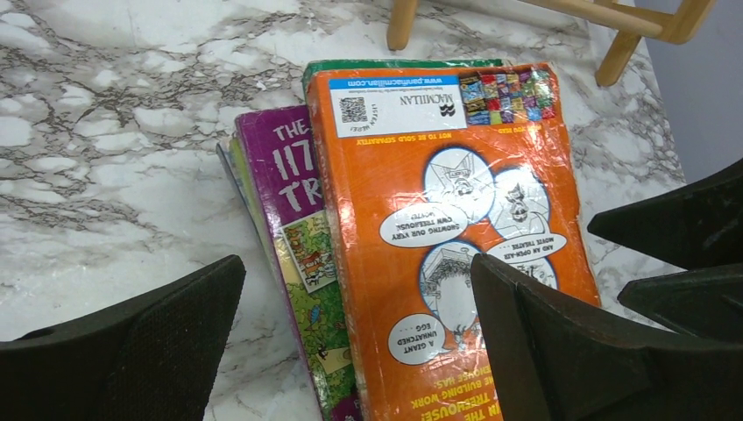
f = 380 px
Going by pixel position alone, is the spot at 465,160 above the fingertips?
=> Yes.
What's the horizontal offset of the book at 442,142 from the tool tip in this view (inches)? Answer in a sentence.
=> The horizontal offset in the image from the tool tip to the book at 442,142 is 1.6 inches to the right.
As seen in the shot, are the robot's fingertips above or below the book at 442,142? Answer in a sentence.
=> In the shot, the robot's fingertips are below the book at 442,142.
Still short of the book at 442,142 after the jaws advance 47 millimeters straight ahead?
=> yes
